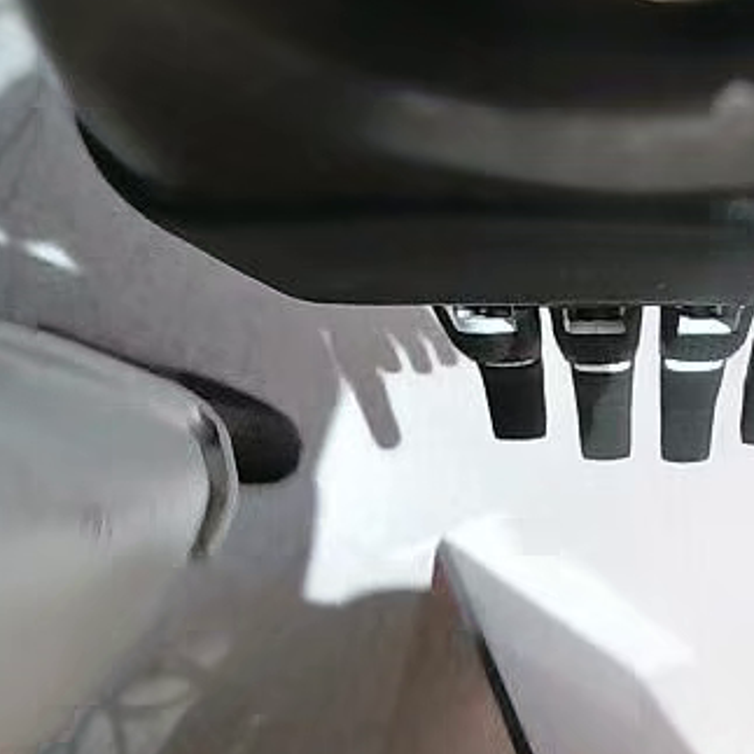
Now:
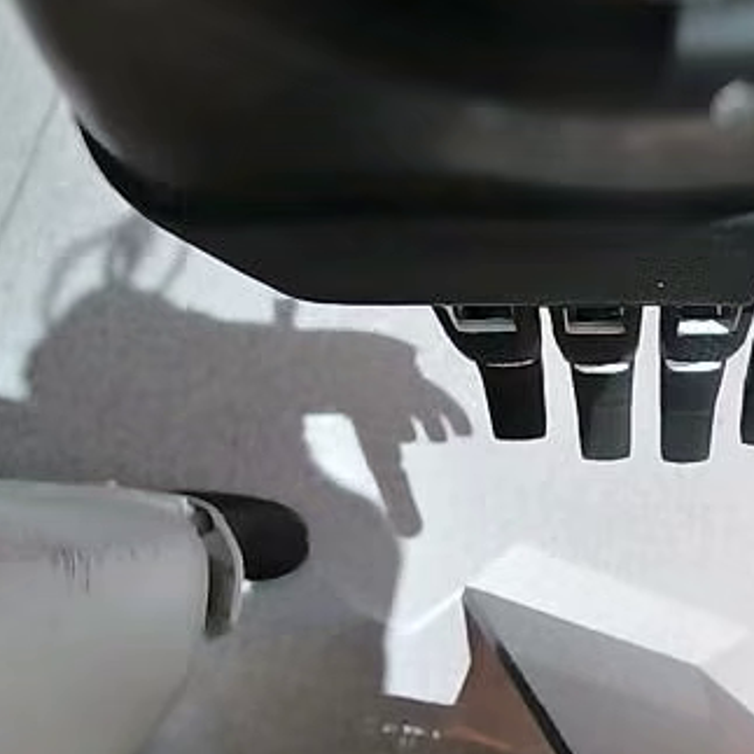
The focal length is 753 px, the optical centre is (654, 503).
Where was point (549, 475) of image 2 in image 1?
[552, 452]
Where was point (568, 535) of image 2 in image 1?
[553, 515]
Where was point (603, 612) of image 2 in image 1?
[566, 597]
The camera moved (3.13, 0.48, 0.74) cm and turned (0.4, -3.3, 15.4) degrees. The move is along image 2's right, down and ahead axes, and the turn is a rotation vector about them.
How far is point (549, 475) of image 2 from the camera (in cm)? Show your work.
In image 1: (552, 452)
Lens distortion: small
With the camera's turn undone = (552, 452) rotated by (-0.4, 3.3, -15.4) degrees = (586, 480)
Shift in x = 586 - 549 = 37 px
Pixels from centre = 586 - 654 = -68 px
Depth = (focal length × move right - pixels from centre × move ahead) / shift = (753 × 3.13 - (-68) × 0.74) / 37 = (2356.89 - (-50.32)) / 37 = 2407.21 / 37 = 65.1 cm
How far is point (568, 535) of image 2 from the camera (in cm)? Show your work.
In image 1: (553, 515)
Lens distortion: small
With the camera's turn undone = (553, 515) rotated by (-0.4, 3.3, -15.4) degrees = (604, 541)
Shift in x = 604 - 568 = 36 px
Pixels from centre = 604 - 654 = -50 px
Depth = (focal length × move right - pixels from centre × move ahead) / shift = (753 × 3.13 - (-50) × 0.74) / 36 = (2356.89 - (-37)) / 36 = 2393.89 / 36 = 66.5 cm
